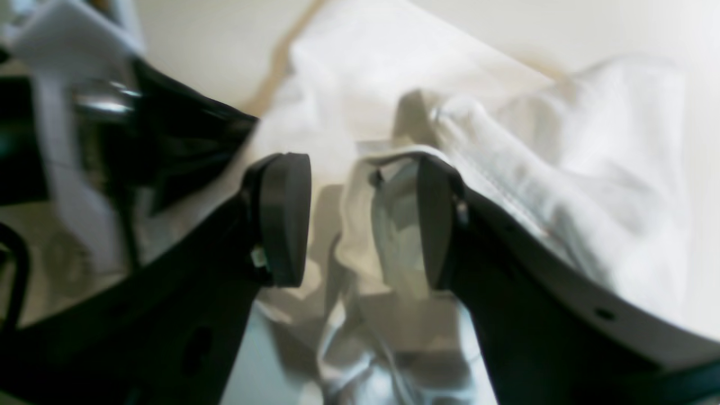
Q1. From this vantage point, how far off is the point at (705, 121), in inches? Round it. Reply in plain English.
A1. The distance between the lens and the point at (705, 121) is 9 in.

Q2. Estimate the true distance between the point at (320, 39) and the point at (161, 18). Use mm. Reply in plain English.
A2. The straight-line distance between the point at (320, 39) and the point at (161, 18) is 115 mm.

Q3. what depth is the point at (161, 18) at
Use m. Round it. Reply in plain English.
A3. The estimated depth of the point at (161, 18) from the camera is 0.22 m.

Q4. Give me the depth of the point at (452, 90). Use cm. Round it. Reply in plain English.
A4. The depth of the point at (452, 90) is 23 cm.

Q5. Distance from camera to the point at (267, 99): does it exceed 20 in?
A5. nope

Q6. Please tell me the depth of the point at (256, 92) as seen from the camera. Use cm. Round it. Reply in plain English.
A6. The depth of the point at (256, 92) is 22 cm.

